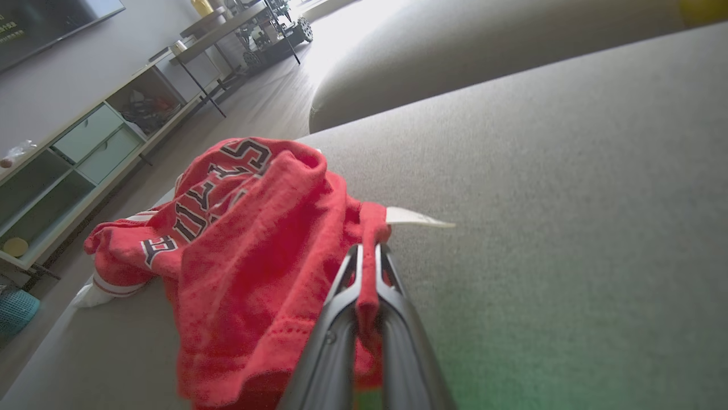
**The cushion near (568, 200) — depth in cm?**
14.9 cm

**Can you tell how much farther the camera is from the point at (158, 367) than from the point at (186, 312) in cm?**
8.5 cm

**Measure the point at (239, 164) to the cushion near (568, 200), straight line. (in cm)**
24.7 cm

**Estimate depth: the point at (65, 258). (in cm)**
153.8 cm

**The point at (186, 312) from the point at (119, 58), distance in cm?**
275.3 cm

